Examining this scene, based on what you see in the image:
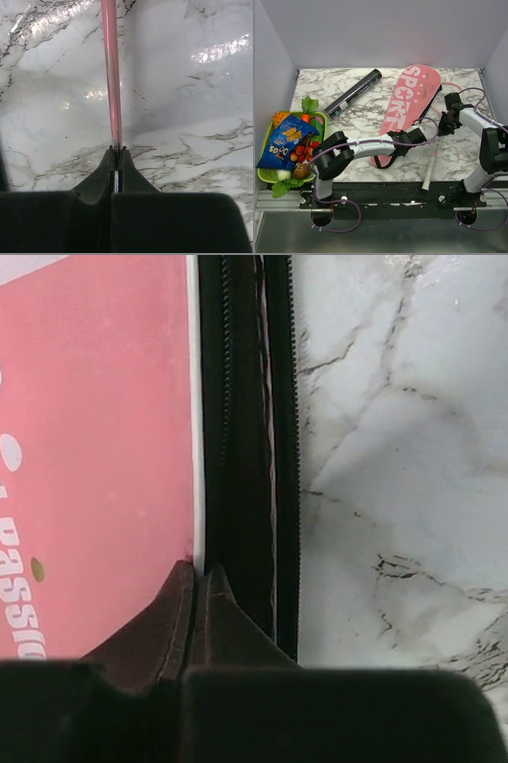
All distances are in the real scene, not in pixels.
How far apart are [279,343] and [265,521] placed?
0.175 ft

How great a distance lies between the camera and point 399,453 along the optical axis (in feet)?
0.514

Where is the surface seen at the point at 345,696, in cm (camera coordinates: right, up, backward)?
(0.6, -1.2, -3.3)

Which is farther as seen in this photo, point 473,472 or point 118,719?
point 473,472

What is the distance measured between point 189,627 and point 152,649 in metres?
0.013

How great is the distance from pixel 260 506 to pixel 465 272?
0.281 feet

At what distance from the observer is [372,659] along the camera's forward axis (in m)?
0.178

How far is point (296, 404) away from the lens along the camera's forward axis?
0.157 m

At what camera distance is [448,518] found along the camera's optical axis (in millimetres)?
159

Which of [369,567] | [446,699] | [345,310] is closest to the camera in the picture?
[446,699]

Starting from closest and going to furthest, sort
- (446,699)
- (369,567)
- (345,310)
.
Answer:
1. (446,699)
2. (345,310)
3. (369,567)

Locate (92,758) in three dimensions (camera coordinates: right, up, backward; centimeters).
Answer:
(-1.3, -2.0, -3.9)

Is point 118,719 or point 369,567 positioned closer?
point 118,719

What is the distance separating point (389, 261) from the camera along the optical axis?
0.143 meters

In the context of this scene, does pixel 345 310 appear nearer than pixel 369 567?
Yes

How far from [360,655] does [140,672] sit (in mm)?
122

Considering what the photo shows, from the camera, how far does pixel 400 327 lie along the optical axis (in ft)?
0.482

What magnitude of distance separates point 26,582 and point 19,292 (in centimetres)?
10.6

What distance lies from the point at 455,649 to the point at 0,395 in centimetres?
17.8

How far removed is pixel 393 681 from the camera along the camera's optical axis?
34 mm

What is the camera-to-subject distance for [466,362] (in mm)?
146

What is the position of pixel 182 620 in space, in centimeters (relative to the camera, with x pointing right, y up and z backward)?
(-1.4, -2.2, -9.9)

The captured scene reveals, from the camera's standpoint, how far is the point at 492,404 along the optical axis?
147mm
